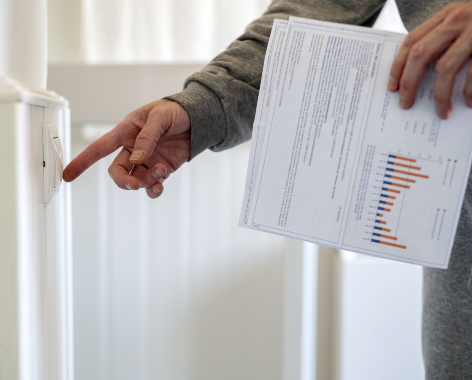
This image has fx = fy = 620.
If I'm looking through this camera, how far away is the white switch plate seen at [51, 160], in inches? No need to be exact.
26 inches.

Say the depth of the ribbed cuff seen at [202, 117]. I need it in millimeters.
727 millimeters.

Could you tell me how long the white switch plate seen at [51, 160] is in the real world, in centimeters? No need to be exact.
8 centimeters.

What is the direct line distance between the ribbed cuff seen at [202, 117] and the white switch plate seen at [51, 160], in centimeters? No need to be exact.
18 centimeters.

